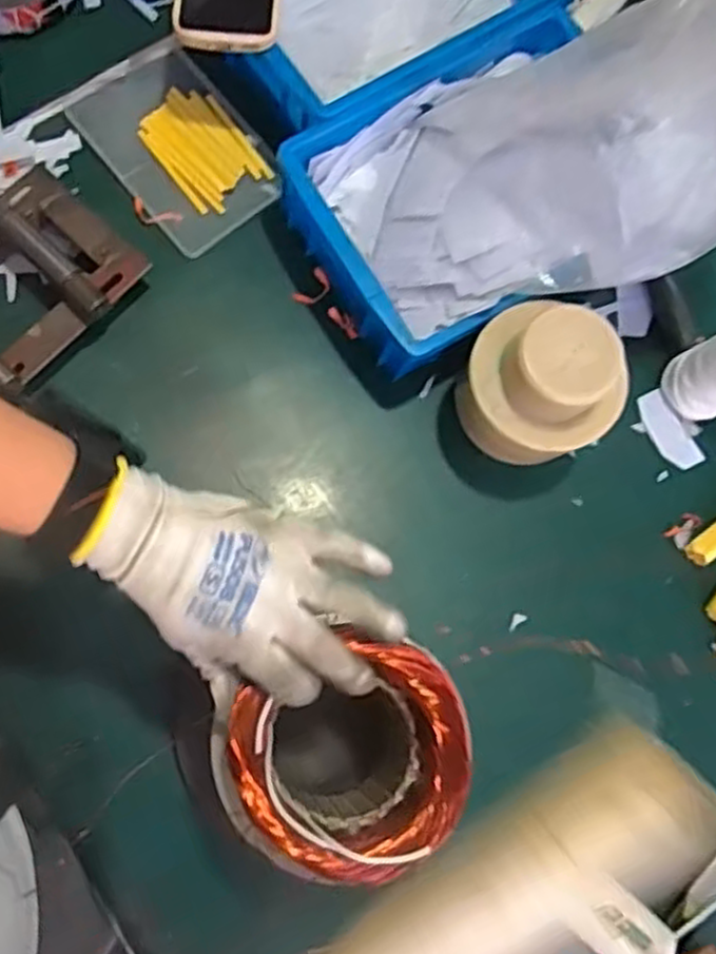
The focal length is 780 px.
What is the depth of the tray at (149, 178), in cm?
67.8
